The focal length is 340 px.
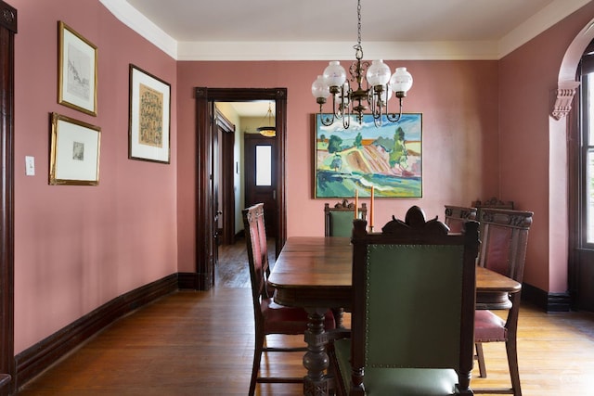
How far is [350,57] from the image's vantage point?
390 centimetres

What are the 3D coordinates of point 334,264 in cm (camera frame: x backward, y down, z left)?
(-180, 36, -20)

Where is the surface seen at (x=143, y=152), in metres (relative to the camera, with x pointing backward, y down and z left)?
(-3.40, -0.46, 1.55)

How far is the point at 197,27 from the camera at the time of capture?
3.58 meters

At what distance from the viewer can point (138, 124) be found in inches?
132

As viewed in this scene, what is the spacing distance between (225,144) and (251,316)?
4538 mm

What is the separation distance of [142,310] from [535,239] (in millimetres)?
3937

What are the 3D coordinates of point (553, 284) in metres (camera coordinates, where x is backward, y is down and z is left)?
(-3.21, 0.82, -2.44)

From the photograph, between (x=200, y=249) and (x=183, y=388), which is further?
(x=200, y=249)

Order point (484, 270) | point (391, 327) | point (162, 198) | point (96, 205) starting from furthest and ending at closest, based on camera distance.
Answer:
point (162, 198), point (96, 205), point (484, 270), point (391, 327)

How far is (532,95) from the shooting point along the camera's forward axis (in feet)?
11.2

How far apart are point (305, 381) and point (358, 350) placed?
17.1 inches

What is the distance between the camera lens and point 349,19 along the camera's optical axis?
3.37 metres

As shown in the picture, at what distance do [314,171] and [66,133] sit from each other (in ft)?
7.86

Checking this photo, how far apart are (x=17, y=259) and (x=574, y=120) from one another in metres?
4.61

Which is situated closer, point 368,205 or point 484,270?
point 484,270

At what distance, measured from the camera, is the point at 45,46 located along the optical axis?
2.23 m

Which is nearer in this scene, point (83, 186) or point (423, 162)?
point (83, 186)

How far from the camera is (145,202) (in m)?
3.44

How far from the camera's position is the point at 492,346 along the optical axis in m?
2.53

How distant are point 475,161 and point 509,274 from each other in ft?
7.97

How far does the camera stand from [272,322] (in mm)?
1852

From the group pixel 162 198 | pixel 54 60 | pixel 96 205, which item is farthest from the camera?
pixel 162 198
